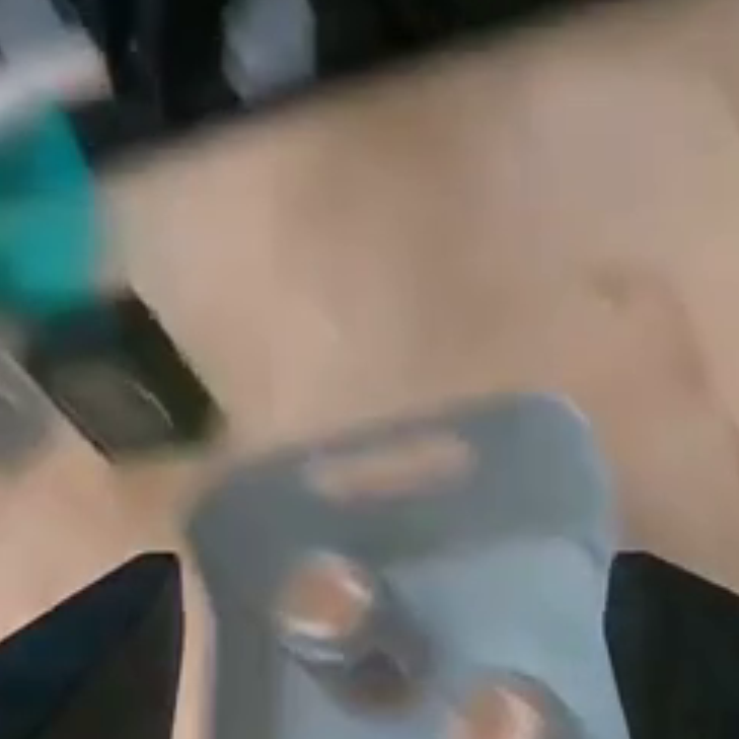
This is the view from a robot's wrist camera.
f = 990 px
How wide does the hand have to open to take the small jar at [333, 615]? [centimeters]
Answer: 3.3 centimeters.
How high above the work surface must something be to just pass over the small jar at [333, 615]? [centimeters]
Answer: 6.4 centimeters.
